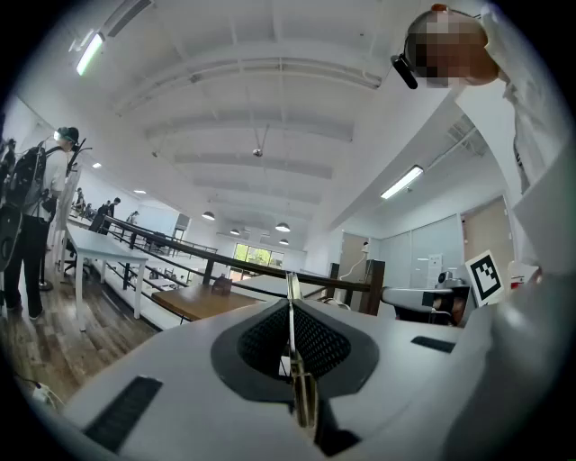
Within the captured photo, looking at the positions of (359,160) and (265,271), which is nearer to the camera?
(265,271)

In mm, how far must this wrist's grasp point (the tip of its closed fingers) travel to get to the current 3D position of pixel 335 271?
2718

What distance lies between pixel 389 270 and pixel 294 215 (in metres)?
4.493

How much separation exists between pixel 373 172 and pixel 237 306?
1916mm

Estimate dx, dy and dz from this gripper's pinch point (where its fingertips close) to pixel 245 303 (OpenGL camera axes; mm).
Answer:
(-312, -466, -792)

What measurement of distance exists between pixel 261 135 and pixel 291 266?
5.786 m

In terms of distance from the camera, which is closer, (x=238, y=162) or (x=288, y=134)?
(x=288, y=134)

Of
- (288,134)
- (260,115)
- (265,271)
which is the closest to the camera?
(265,271)

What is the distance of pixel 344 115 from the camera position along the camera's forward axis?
1.910m

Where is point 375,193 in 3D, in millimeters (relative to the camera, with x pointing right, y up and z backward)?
(1176, 526, -1581)

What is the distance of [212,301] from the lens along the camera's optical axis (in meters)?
0.788

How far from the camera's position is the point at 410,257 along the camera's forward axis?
2.459 meters

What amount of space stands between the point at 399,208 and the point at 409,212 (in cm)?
41.2

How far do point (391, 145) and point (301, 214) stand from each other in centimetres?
533.7

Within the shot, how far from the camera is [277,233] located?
283.65 inches

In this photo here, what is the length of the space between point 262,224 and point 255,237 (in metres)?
0.769

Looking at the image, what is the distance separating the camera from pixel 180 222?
223.05 inches

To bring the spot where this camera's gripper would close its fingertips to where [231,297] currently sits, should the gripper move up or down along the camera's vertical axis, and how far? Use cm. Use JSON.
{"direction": "down", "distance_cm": 45.4}

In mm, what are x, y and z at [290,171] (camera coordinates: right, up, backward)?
(92, 1774, -3734)

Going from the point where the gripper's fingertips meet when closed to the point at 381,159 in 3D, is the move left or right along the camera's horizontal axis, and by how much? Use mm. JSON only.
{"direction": "right", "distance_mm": 1036}

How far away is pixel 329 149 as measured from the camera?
2.821 metres

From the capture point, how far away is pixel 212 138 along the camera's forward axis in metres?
2.945

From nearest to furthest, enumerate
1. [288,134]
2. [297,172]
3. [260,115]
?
[260,115], [288,134], [297,172]

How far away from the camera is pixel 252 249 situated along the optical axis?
23.184 feet

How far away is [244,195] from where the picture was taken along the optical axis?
5.660 metres

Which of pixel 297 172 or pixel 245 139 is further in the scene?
pixel 297 172

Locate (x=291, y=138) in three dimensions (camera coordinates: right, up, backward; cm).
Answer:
(9.2, 214.6, -271.9)
